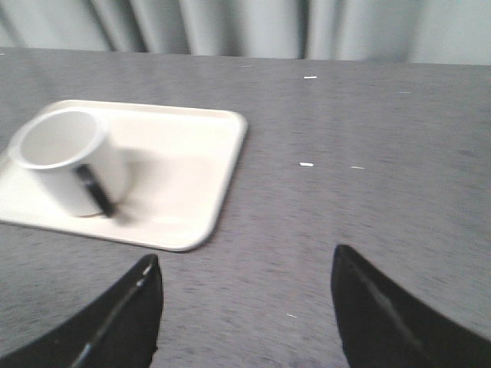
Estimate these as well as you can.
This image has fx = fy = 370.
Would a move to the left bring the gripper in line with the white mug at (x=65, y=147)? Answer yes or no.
Yes.

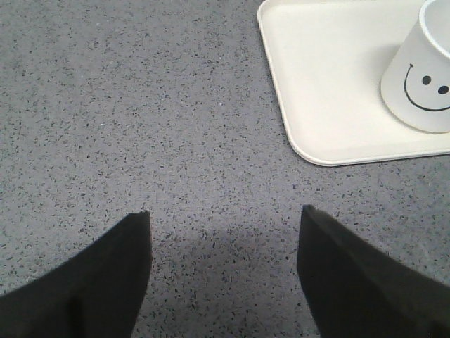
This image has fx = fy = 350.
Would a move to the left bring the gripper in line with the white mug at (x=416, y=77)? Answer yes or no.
No.

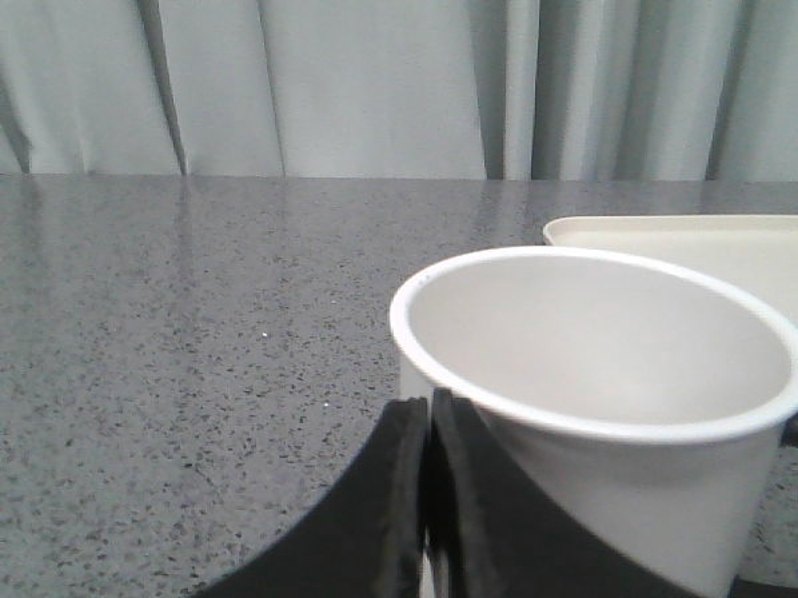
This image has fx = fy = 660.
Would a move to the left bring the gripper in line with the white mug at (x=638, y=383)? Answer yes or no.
No.

